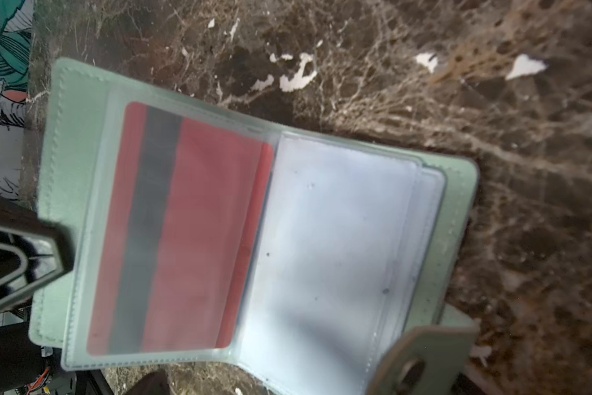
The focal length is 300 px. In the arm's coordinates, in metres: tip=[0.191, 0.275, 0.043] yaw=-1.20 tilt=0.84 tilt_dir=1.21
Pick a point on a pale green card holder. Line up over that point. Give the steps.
Pale green card holder: at (81, 85)
Where the gripper would land: (336, 364)
Offset right in the picture ≈ -0.057 m
Offset up in the picture ≈ 0.093 m
Picture right, in the arm's axes = (cos(yaw), sin(yaw)) = (cos(-1.20), sin(-1.20)) = (0.362, -0.932)
Picture up, in the arm's axes = (-sin(yaw), cos(yaw)) = (0.932, 0.362)
Move = offset right × picture right + offset up × picture up = -0.057 × (0.362, -0.932) + 0.093 × (0.932, 0.362) = (0.066, 0.087) m
New position = tip + move = (0.191, 0.275) + (0.066, 0.087) = (0.257, 0.362) m
Distance to move = √(0.066² + 0.087²) = 0.109 m
Lined up already (within 0.02 m)? 0.109 ≥ 0.02, so no
